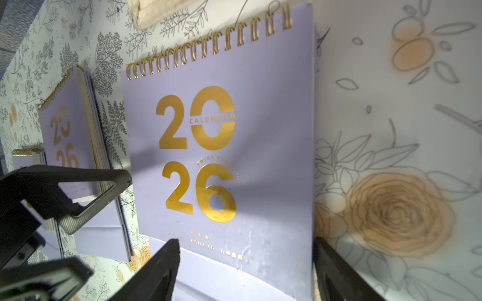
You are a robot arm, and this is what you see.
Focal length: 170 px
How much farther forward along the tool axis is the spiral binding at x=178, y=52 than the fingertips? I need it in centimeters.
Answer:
approx. 7.8 cm
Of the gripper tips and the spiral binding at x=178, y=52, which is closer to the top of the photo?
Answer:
the spiral binding at x=178, y=52
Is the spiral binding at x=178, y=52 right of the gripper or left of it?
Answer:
left
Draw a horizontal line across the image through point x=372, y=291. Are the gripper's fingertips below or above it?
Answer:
above
